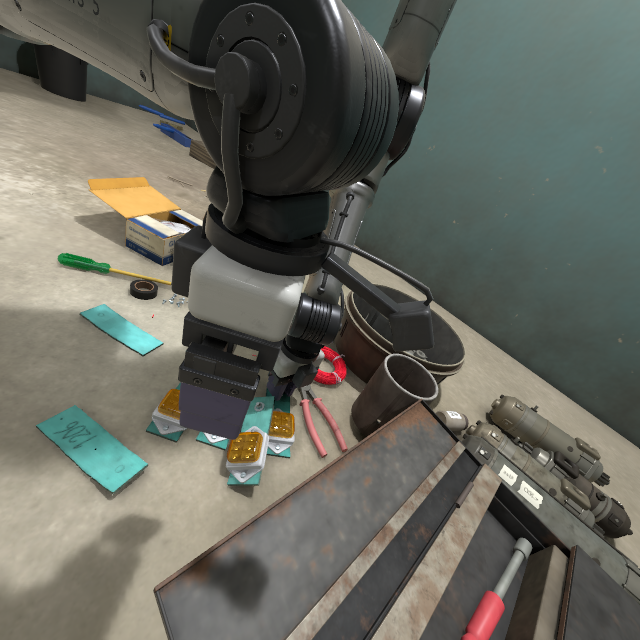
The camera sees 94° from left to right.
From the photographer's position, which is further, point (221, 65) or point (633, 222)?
point (633, 222)

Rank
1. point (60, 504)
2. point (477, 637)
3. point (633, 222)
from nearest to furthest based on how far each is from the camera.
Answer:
point (477, 637) < point (60, 504) < point (633, 222)

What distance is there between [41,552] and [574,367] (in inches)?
56.71

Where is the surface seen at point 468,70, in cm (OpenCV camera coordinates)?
(55.6, -93.4, 110.4)

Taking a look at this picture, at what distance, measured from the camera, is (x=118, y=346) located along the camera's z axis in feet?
1.755

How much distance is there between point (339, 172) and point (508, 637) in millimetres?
488

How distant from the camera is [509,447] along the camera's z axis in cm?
61.5

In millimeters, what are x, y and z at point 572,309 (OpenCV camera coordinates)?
(895, -37, 1046)

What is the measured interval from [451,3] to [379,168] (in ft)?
0.613

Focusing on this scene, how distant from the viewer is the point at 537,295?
1103 millimetres

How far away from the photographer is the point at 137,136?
5.221 feet

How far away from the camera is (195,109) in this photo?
0.395 ft

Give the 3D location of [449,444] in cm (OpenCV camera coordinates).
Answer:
(19.5, 18.8, 44.5)

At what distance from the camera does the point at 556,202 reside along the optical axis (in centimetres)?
101.7

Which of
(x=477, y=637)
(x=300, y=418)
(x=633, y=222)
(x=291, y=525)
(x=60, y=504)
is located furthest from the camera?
(x=633, y=222)

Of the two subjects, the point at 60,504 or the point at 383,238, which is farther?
the point at 383,238

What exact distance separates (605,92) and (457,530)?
4.258 ft

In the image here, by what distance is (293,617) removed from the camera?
0.752 feet

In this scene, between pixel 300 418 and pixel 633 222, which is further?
pixel 633 222

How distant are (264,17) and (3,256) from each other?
0.799m

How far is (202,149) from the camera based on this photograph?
1.640 m

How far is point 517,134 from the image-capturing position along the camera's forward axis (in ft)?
3.441

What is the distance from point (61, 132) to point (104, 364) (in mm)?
1326
